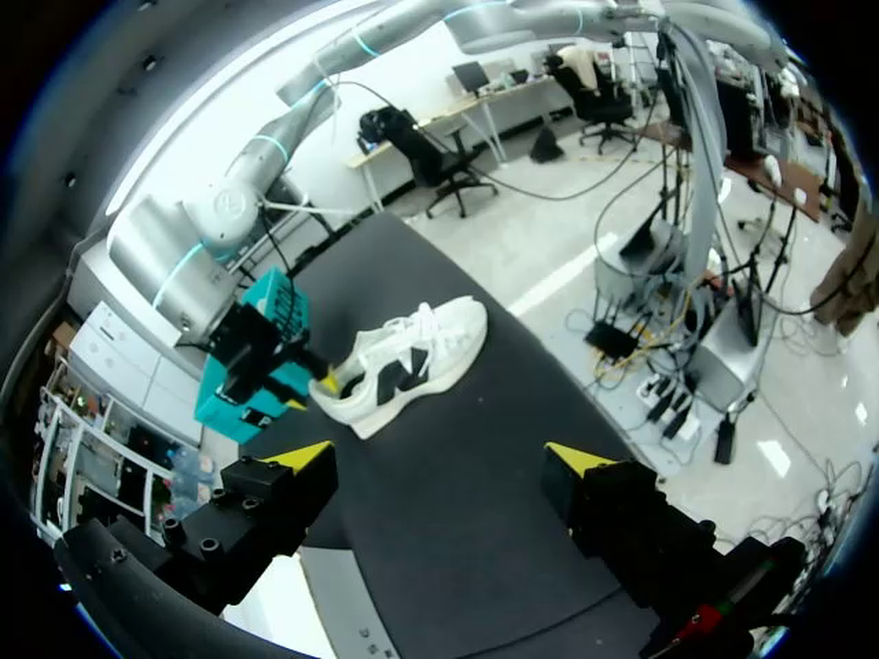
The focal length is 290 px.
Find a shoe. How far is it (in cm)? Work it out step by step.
Location: (401, 363)
Endpoints: (323, 409), (485, 311)
Size in the image = sqrt((485 - 323)^2 + (409 - 311)^2) = 189 px
Real size: about 27.7 cm
Depth = focal length * real size / size in the image = 290 * 27.7 / 189 = 42.5 cm
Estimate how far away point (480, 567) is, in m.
0.258
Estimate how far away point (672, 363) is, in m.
0.809
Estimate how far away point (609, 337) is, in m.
0.997
